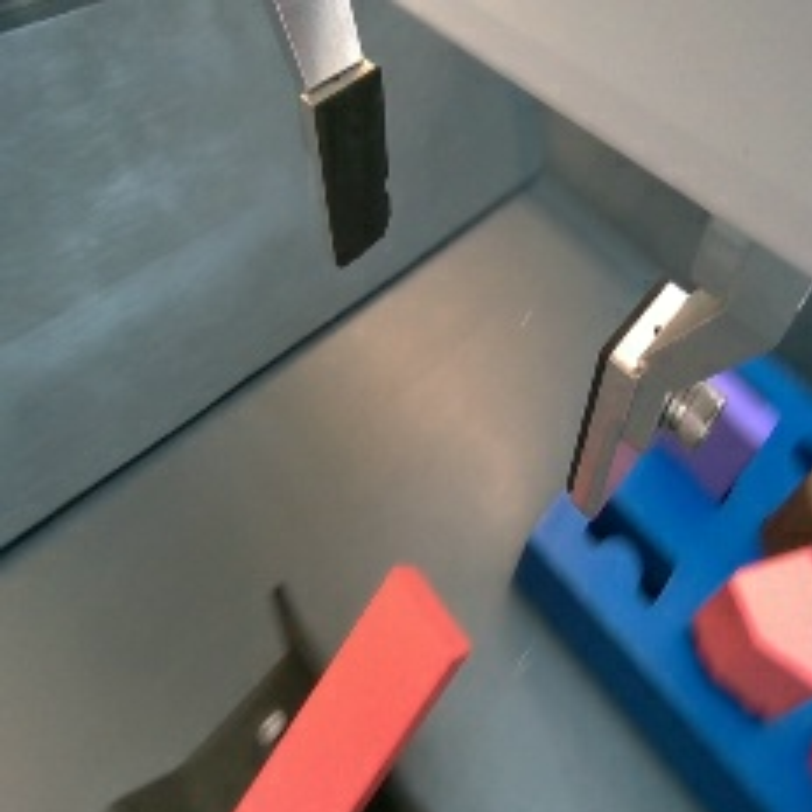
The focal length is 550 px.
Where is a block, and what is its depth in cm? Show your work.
Location: (334, 736)
Edges: (291, 725), (378, 783)
Apparent size = √((378 − 291)² + (783 − 725)²) = 105 px
Real size ≈ 4.5 cm
Depth = focal length × real size ÷ apparent size = 550 × 4.5 ÷ 105 = 23.6 cm
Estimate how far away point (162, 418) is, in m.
0.374
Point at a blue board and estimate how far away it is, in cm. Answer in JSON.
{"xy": [666, 649], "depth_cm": 30.5}
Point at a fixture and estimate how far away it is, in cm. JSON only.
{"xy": [204, 799], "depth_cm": 28.5}
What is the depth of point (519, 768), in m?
0.317
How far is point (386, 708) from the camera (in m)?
0.229
